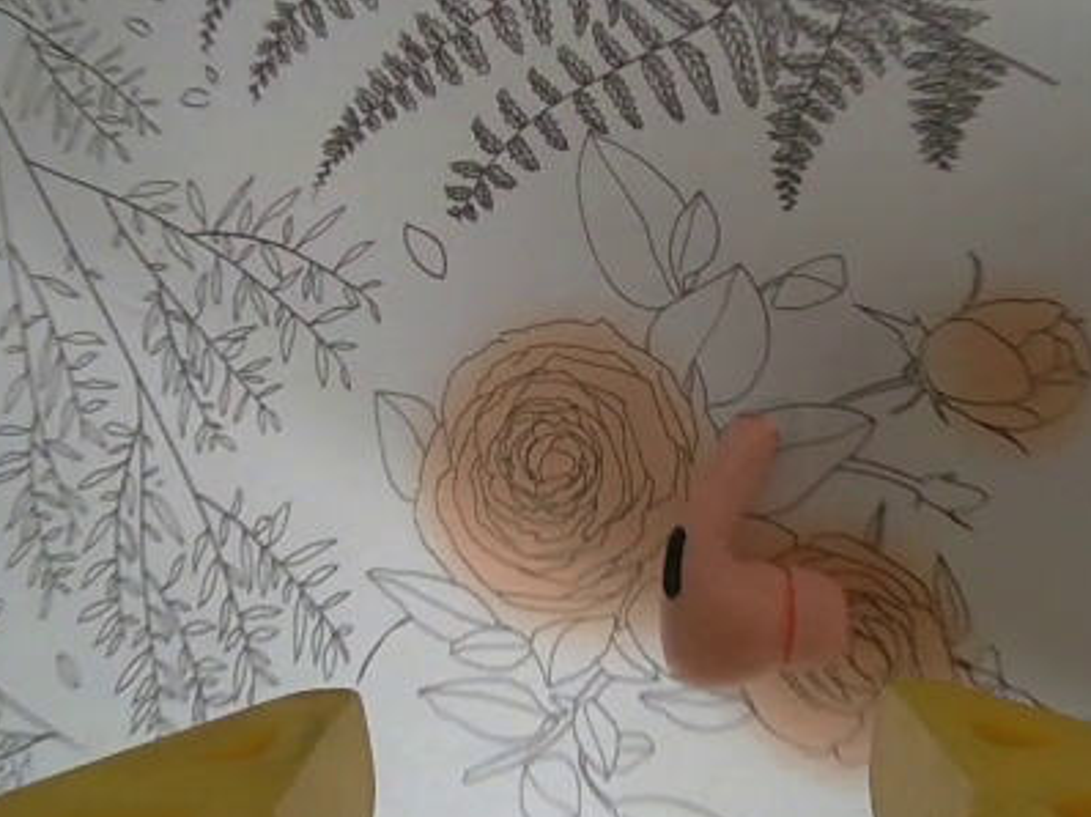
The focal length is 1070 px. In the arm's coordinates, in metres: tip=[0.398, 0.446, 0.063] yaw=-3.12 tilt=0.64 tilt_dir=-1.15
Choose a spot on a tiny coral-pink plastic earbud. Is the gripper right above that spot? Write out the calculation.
Tiny coral-pink plastic earbud: pixel (744, 620)
Going straight down, the gripper lands at: (697, 669)
Gap right in the picture ≈ 0.006 m
Gap up in the picture ≈ 0.005 m
Picture right, in the arm's axes = (cos(yaw), sin(yaw)) = (cos(-3.12), sin(-3.12)) = (-1.000, -0.022)
Picture up, in the arm's axes = (-sin(yaw), cos(yaw)) = (0.022, -1.000)
Move = gap right × picture right + gap up × picture up = 0.006 × (-1.000, -0.022) + 0.005 × (0.022, -1.000) = (-0.006, -0.005) m
New position = tip + move = (0.398, 0.446) + (-0.006, -0.005) = (0.392, 0.441) m
Length of the move = √((-0.006)² + (-0.005)²) = 0.008 m
Lined up (within 0.02 m)? 0.008 < 0.02, so yes
